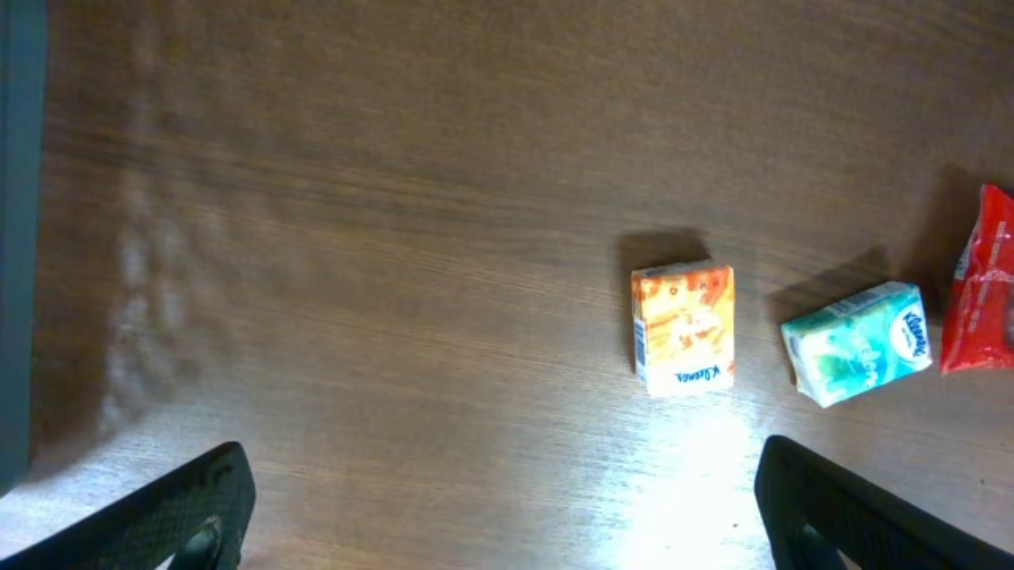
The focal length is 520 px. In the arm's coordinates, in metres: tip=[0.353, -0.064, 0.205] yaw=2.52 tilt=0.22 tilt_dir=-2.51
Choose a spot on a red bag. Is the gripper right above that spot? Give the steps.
Red bag: at (979, 311)
Where the gripper would land: (482, 254)
Error right in the image ≈ 0.308 m
Error up in the image ≈ -0.033 m
Image right, in the arm's axes = (cos(yaw), sin(yaw)) = (cos(2.52), sin(2.52)) = (-0.813, 0.582)
Image up, in the arm's axes = (-sin(yaw), cos(yaw)) = (-0.582, -0.813)
Move = error right · image right + error up · image up = 0.308 · (-0.813, 0.582) + (-0.033) · (-0.582, -0.813) = (-0.231, 0.206) m
New position = tip + move = (0.353, -0.064) + (-0.231, 0.206) = (0.122, 0.142) m
Length of the move = √((-0.231)² + 0.206²) = 0.310 m
Lined up (within 0.02 m)? 0.310 ≥ 0.02, so no
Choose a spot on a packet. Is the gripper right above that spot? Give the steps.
Packet: at (685, 292)
Where the gripper would land: (482, 254)
Error right in the image ≈ 0.115 m
Error up in the image ≈ -0.018 m
Image right, in the arm's axes = (cos(yaw), sin(yaw)) = (cos(2.52), sin(2.52)) = (-0.813, 0.582)
Image up, in the arm's axes = (-sin(yaw), cos(yaw)) = (-0.582, -0.813)
Move = error right · image right + error up · image up = 0.115 · (-0.813, 0.582) + (-0.018) · (-0.582, -0.813) = (-0.083, 0.082) m
New position = tip + move = (0.353, -0.064) + (-0.083, 0.082) = (0.270, 0.018) m
Length of the move = √((-0.083)² + 0.082²) = 0.117 m
Lined up (within 0.02 m)? 0.117 ≥ 0.02, so no
